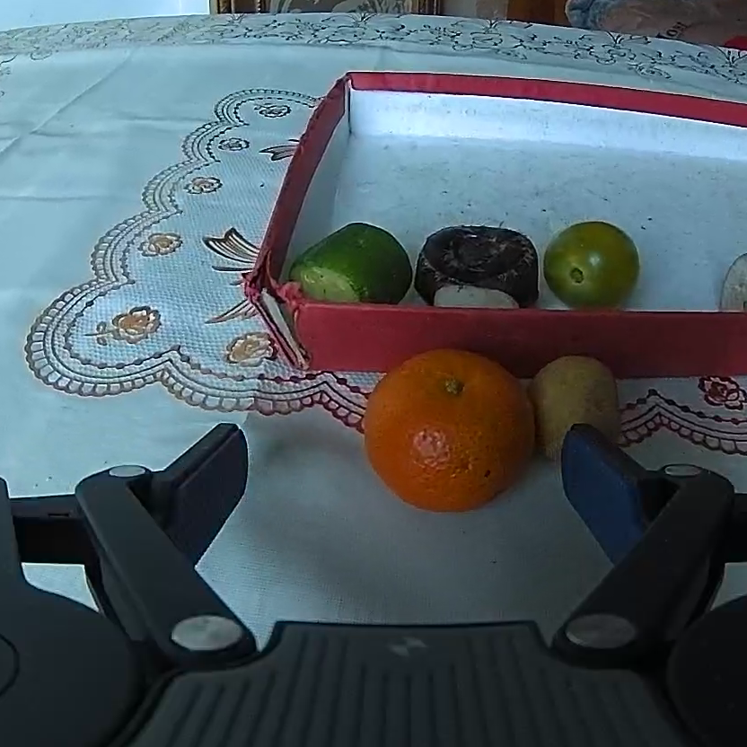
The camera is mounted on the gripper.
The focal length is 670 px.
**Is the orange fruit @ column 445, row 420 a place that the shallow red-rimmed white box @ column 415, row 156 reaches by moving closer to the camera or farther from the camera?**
Closer

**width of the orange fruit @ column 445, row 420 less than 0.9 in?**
Nope

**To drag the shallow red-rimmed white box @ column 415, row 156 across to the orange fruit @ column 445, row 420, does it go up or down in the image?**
Down

